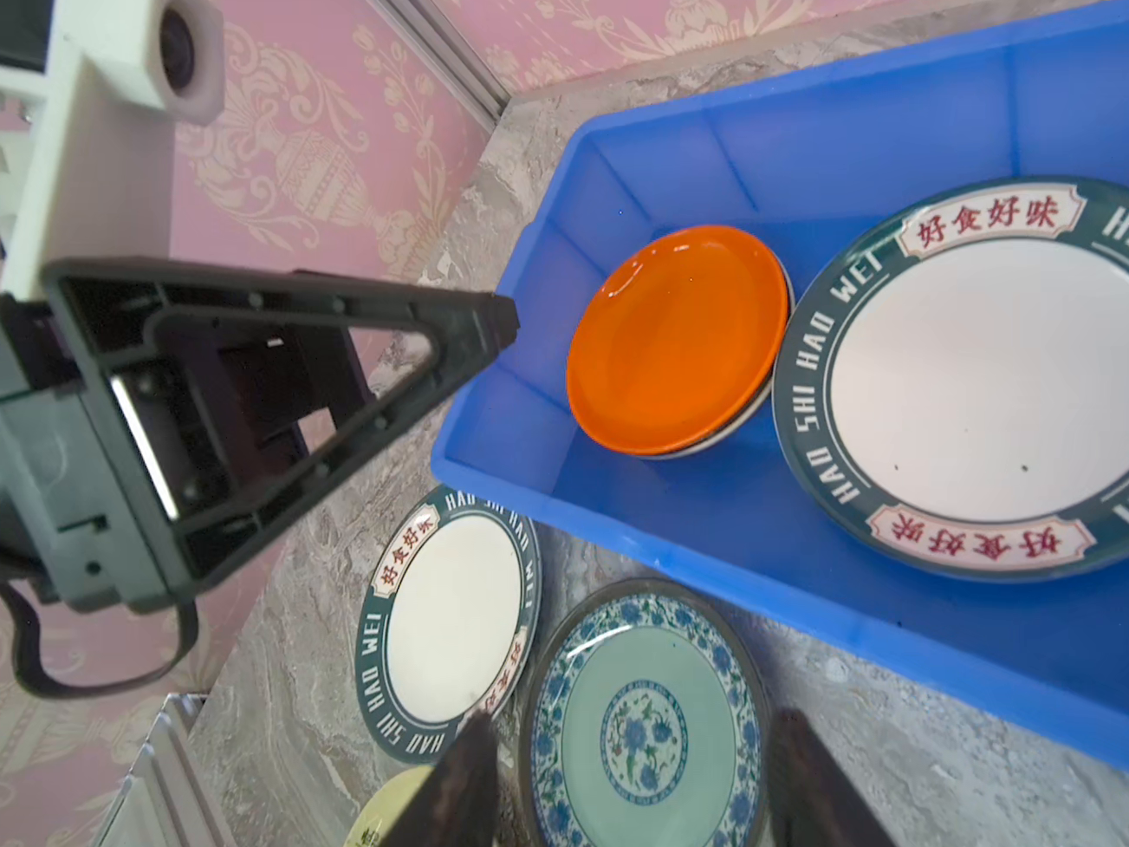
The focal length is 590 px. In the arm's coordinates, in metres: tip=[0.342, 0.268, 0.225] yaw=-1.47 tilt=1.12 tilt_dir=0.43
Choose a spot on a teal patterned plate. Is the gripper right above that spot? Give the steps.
Teal patterned plate: pixel (639, 761)
Going straight down, the gripper lands at: (898, 772)
Error right in the image ≈ -0.127 m
Error up in the image ≈ 0.008 m
Image right, in the arm's axes = (cos(yaw), sin(yaw)) = (cos(-1.47), sin(-1.47)) = (0.101, -0.995)
Image up, in the arm's axes = (-sin(yaw), cos(yaw)) = (0.995, 0.101)
Move = error right * image right + error up * image up = -0.127 * (0.101, -0.995) + 0.008 * (0.995, 0.101) = (-0.005, 0.127) m
Target = tip + move = (0.342, 0.268) + (-0.005, 0.127) = (0.337, 0.395) m
Length of the move = sqrt((-0.005)^2 + 0.127^2) = 0.127 m
Lined up (within 0.02 m)? 0.127 >= 0.02, so no
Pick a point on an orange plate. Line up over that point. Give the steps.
Orange plate: pixel (673, 349)
Going straight down, the gripper lands at: (898, 772)
Error right in the image ≈ -0.076 m
Error up in the image ≈ 0.218 m
Image right, in the arm's axes = (cos(yaw), sin(yaw)) = (cos(-1.47), sin(-1.47)) = (0.101, -0.995)
Image up, in the arm's axes = (-sin(yaw), cos(yaw)) = (0.995, 0.101)
Move = error right * image right + error up * image up = -0.076 * (0.101, -0.995) + 0.218 * (0.995, 0.101) = (0.209, 0.098) m
Target = tip + move = (0.342, 0.268) + (0.209, 0.098) = (0.551, 0.366) m
Length of the move = sqrt(0.209^2 + 0.098^2) = 0.231 m
Lined up already (within 0.02 m)? 0.231 >= 0.02, so no
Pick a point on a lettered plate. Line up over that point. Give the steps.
Lettered plate: pixel (1020, 371)
Going straight down, the gripper lands at: (898, 772)
Error right in the image ≈ 0.090 m
Error up in the image ≈ 0.143 m
Image right, in the arm's axes = (cos(yaw), sin(yaw)) = (cos(-1.47), sin(-1.47)) = (0.101, -0.995)
Image up, in the arm's axes = (-sin(yaw), cos(yaw)) = (0.995, 0.101)
Move = error right * image right + error up * image up = 0.090 * (0.101, -0.995) + 0.143 * (0.995, 0.101) = (0.151, -0.075) m
Target = tip + move = (0.342, 0.268) + (0.151, -0.075) = (0.493, 0.193) m
Length of the move = sqrt(0.151^2 + (-0.075)^2) = 0.169 m
Lined up already (within 0.02 m)? 0.169 >= 0.02, so no
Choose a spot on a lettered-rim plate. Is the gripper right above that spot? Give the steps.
Lettered-rim plate: pixel (1095, 216)
Going straight down, the gripper lands at: (898, 772)
Error right in the image ≈ 0.136 m
Error up in the image ≈ 0.194 m
Image right, in the arm's axes = (cos(yaw), sin(yaw)) = (cos(-1.47), sin(-1.47)) = (0.101, -0.995)
Image up, in the arm's axes = (-sin(yaw), cos(yaw)) = (0.995, 0.101)
Move = error right * image right + error up * image up = 0.136 * (0.101, -0.995) + 0.194 * (0.995, 0.101) = (0.207, -0.116) m
Target = tip + move = (0.342, 0.268) + (0.207, -0.116) = (0.549, 0.152) m
Length of the move = sqrt(0.207^2 + (-0.116)^2) = 0.237 m
Lined up (within 0.02 m)? 0.237 >= 0.02, so no
